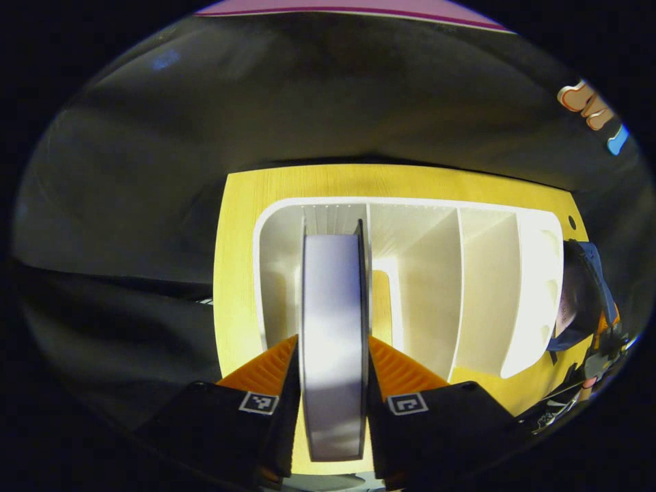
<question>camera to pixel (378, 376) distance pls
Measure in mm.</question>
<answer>90 mm.</answer>
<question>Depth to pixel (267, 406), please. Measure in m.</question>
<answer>0.061 m.</answer>
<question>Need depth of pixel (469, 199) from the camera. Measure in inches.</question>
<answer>15.4 in.</answer>
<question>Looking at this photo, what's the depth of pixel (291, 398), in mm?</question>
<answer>84 mm.</answer>
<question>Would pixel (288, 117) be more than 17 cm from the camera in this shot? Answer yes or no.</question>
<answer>Yes.</answer>
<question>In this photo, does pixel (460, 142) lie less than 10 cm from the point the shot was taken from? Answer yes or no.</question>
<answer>No.</answer>
